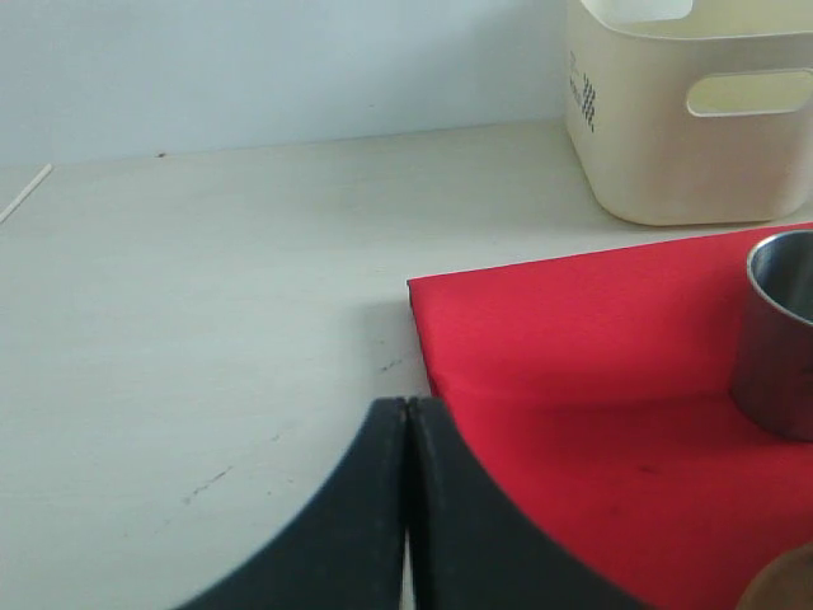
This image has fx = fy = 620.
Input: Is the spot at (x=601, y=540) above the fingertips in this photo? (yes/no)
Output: no
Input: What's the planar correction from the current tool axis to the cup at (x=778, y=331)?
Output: 16.5cm right / 4.9cm down
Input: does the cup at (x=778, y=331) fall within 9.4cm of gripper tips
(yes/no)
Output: no
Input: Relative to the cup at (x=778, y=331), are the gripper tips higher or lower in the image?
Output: lower
